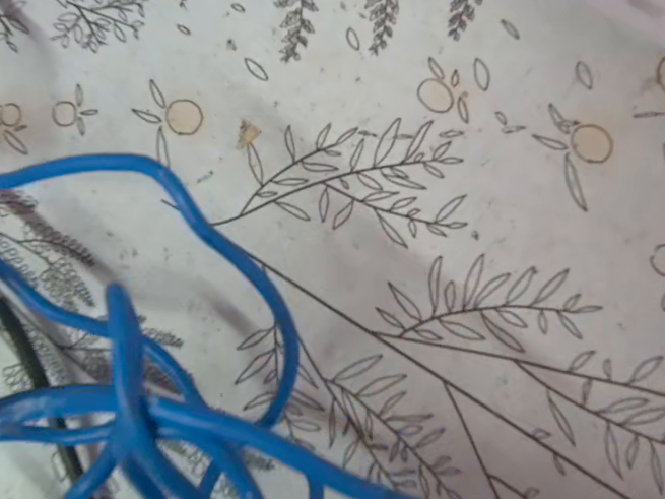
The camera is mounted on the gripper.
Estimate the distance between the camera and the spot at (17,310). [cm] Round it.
14
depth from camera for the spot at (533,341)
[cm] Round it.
14
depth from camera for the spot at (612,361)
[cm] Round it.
14
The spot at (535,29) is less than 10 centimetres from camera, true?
No.
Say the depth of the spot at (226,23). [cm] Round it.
15
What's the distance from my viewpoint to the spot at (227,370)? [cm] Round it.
14
